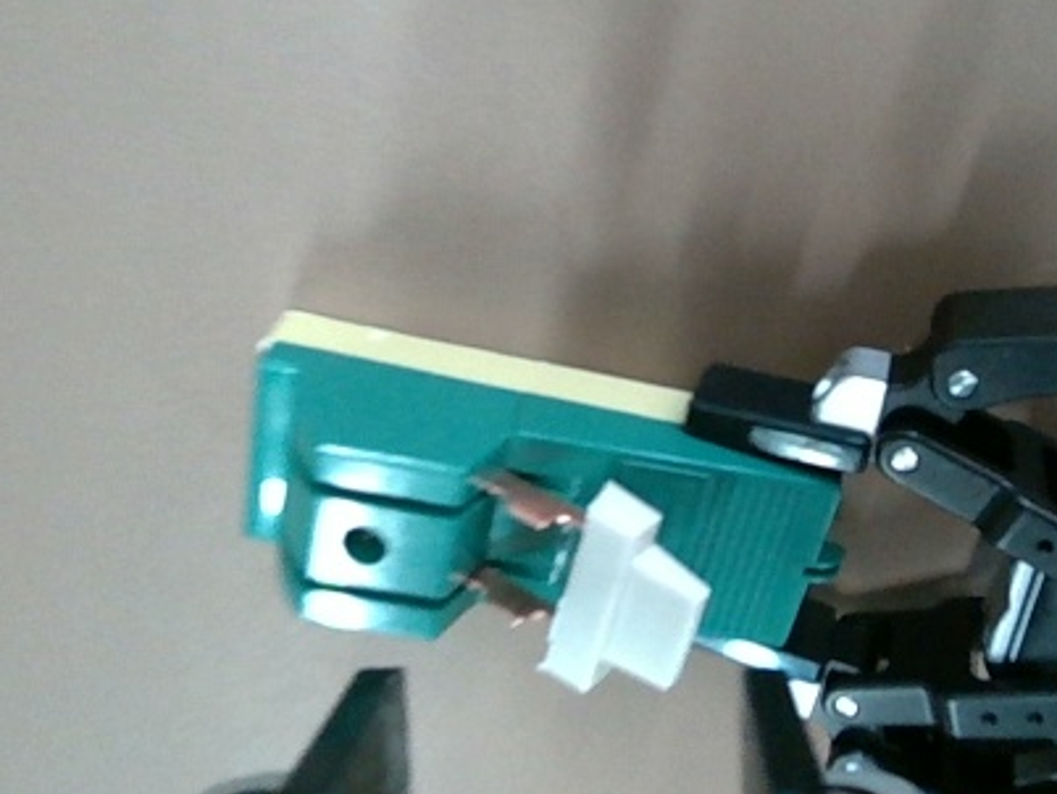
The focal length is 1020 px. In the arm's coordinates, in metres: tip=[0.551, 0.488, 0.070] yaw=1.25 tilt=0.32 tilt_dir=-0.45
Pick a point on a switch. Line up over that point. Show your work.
Switch: pixel (487, 490)
Going straight down, the gripper lands at: (579, 660)
Offset right in the picture ≈ -0.018 m
Offset up in the picture ≈ 0.022 m
Picture right, in the arm's axes = (cos(yaw), sin(yaw)) = (cos(1.25), sin(1.25)) = (0.315, 0.949)
Picture up, in the arm's axes = (-sin(yaw), cos(yaw)) = (-0.949, 0.315)
Move = offset right · picture right + offset up · picture up = -0.018 · (0.315, 0.949) + 0.022 · (-0.949, 0.315) = (-0.027, -0.010) m
Target = tip + move = (0.551, 0.488) + (-0.027, -0.010) = (0.524, 0.478) m
Length of the move = √((-0.027)² + (-0.010)²) = 0.029 m
Lined up already (within 0.02 m)? 0.029 ≥ 0.02, so no
